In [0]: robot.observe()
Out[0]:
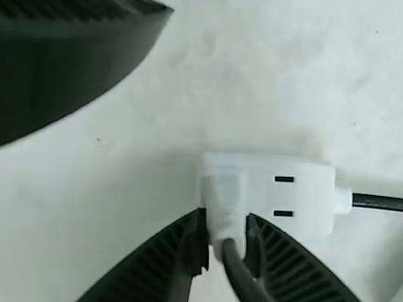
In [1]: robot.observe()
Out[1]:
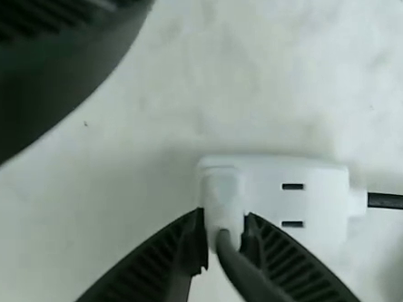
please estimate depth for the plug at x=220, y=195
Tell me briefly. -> 12.3 cm, roughly.
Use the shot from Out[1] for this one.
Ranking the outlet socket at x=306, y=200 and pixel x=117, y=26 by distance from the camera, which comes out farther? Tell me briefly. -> Looks like the outlet socket at x=306, y=200.
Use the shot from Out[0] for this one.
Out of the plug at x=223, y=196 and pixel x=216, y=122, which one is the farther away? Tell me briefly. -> Pixel x=216, y=122, it's more distant.
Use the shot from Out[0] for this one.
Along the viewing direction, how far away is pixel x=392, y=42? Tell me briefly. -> Estimated at 15.5 cm.
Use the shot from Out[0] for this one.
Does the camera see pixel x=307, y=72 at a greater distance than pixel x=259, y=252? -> Yes
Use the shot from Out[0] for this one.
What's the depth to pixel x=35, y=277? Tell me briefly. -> Maybe 15.8 cm.
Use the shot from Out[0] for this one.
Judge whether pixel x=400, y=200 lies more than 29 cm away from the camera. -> No
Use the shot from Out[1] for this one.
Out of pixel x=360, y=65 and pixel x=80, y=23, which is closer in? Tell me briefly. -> Pixel x=80, y=23 is the nearer one.
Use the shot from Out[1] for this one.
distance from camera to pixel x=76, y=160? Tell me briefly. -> About 14.2 cm.
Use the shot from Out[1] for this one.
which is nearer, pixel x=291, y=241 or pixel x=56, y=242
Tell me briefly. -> Pixel x=291, y=241 is the nearer one.
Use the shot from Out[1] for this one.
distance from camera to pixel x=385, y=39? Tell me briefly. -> Somewhere near 13.0 cm.
